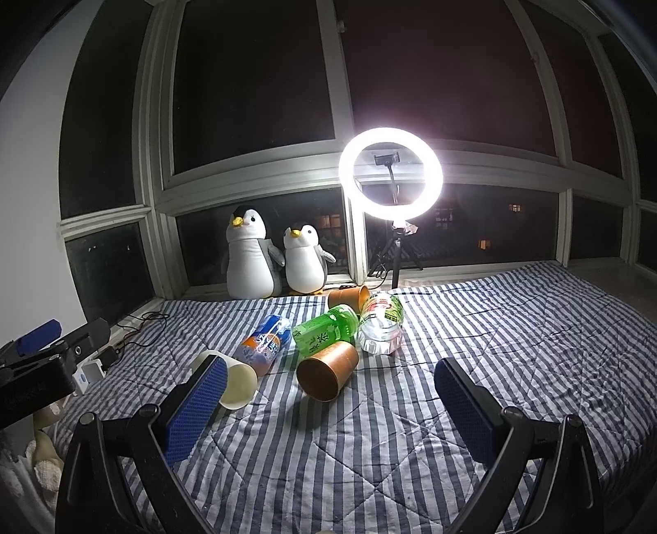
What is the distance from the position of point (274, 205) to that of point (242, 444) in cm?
71.4

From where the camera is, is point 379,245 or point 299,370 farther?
point 379,245

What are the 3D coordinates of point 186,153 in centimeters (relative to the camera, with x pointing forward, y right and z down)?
(72.5, -52.2, -48.0)

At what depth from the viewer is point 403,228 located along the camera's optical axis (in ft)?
2.299

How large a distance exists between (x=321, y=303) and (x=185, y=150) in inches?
29.20

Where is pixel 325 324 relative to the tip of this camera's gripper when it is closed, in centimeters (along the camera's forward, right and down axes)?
(33.6, -1.0, 3.8)

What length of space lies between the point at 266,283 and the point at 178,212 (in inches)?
18.15

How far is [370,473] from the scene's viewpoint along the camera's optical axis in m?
0.225

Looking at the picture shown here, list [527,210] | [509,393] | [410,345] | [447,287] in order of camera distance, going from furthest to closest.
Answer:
[527,210]
[447,287]
[410,345]
[509,393]

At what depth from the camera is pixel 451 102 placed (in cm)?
61.3

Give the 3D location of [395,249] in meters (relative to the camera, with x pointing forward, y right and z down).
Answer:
(0.716, 0.190, -0.102)

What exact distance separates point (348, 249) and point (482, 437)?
0.779 m

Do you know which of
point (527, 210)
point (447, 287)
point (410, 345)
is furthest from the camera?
point (527, 210)

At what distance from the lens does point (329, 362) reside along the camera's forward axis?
34.0 cm

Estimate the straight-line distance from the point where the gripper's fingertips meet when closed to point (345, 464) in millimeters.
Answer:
207

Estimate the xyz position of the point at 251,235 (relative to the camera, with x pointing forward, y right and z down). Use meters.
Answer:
(0.718, -0.231, -0.144)

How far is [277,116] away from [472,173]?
25.92 inches

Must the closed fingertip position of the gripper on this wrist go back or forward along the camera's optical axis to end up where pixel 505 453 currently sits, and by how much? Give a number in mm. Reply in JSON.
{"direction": "back", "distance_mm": 83}

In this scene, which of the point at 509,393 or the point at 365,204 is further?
the point at 365,204

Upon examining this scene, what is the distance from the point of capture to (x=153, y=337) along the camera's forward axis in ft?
1.845

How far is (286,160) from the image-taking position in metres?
0.698

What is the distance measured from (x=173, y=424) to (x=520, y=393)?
423 mm

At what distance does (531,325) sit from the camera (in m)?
0.427

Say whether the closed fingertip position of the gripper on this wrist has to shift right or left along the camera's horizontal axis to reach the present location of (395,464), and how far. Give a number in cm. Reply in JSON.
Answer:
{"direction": "right", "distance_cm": 7.4}

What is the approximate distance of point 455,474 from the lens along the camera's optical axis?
0.650ft

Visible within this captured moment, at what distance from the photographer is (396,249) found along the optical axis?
0.707 meters

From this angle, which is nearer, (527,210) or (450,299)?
(450,299)
